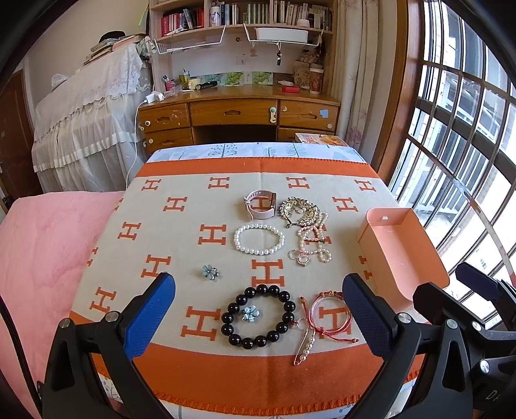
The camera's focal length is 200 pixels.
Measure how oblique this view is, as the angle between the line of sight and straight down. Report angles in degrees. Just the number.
47
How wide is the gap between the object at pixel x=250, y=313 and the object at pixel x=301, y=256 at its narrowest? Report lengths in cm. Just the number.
10
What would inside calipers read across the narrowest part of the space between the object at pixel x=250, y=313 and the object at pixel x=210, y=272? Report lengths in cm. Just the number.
7
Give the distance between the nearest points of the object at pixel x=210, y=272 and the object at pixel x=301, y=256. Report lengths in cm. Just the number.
11
